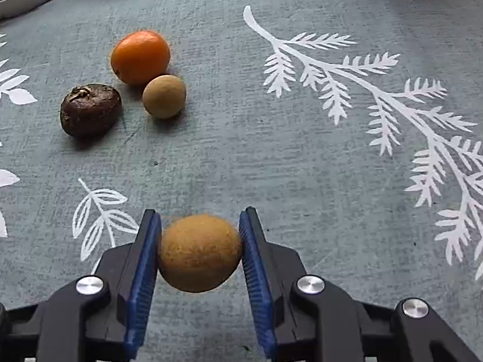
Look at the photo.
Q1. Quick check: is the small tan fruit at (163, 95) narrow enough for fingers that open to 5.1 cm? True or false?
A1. true

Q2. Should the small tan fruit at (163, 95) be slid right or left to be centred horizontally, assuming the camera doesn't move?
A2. right

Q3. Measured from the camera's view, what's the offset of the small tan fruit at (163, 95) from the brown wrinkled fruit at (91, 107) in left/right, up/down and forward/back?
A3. right 4.6 cm, up 0.7 cm, back 0.3 cm

